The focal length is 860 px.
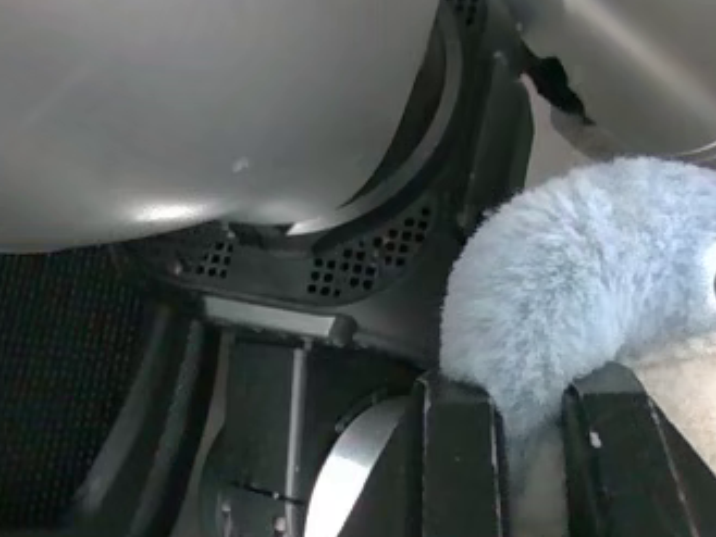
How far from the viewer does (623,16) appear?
30.4cm

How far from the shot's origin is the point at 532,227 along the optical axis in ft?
0.347

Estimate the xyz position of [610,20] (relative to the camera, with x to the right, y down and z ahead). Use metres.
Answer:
(0.089, -0.088, 0.302)

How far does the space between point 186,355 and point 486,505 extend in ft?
1.726

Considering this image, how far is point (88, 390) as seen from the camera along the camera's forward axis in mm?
555

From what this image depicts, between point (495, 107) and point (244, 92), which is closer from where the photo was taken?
point (244, 92)

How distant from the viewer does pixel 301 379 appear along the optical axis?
259 millimetres

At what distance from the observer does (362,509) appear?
0.259 ft

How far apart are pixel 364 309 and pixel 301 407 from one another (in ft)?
0.130

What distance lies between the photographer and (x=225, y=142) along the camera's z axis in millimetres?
126

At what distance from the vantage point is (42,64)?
0.316 ft

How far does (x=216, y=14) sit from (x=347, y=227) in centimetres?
13.0

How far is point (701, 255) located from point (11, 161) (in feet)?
0.276

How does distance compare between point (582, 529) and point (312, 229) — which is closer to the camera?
point (582, 529)

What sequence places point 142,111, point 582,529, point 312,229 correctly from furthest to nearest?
1. point 312,229
2. point 142,111
3. point 582,529

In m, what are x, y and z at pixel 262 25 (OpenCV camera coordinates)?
(-0.012, -0.032, 0.114)

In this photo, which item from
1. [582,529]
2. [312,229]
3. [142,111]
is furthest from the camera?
[312,229]

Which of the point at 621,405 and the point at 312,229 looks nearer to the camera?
the point at 621,405

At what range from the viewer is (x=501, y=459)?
0.263ft

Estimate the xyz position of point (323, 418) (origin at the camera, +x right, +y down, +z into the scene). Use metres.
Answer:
(-0.010, 0.045, 0.262)

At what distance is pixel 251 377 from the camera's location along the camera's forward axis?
0.274 meters

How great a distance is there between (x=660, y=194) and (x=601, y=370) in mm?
26
